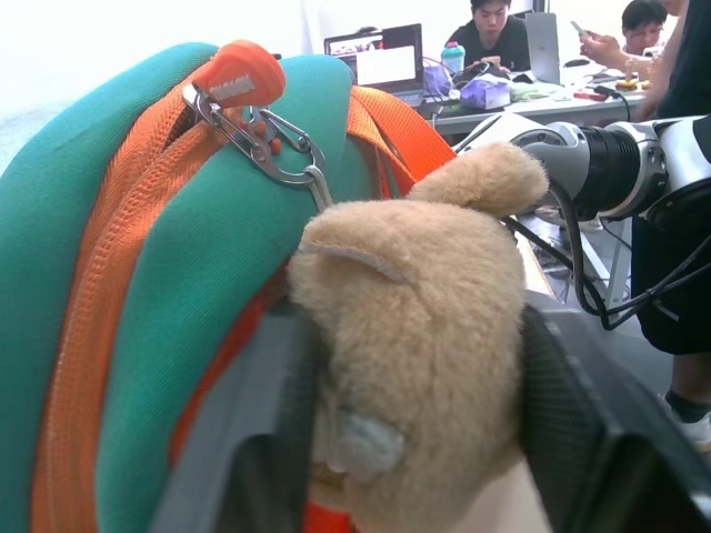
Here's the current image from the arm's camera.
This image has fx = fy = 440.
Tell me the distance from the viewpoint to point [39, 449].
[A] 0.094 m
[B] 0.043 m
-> A
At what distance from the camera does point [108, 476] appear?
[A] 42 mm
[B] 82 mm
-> B
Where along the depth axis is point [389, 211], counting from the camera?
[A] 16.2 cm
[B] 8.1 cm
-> B
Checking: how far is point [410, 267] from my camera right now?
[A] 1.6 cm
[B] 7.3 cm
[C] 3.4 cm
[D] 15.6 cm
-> B
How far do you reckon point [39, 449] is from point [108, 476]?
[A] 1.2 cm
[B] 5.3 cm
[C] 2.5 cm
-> C
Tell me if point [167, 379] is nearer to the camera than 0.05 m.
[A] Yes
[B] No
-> B
